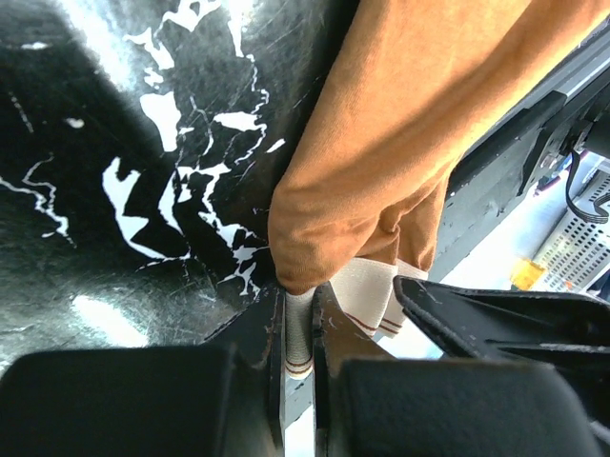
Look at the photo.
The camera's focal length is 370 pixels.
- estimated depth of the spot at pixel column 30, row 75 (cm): 6.2
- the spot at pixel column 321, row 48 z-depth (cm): 10.0
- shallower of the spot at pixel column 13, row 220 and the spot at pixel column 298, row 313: spot at pixel column 13, row 220
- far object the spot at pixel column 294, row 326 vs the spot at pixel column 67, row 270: spot at pixel column 294, row 326
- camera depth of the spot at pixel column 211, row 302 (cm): 13.2
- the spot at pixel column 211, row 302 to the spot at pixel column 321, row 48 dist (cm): 9.0
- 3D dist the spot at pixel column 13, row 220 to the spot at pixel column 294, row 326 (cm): 8.7
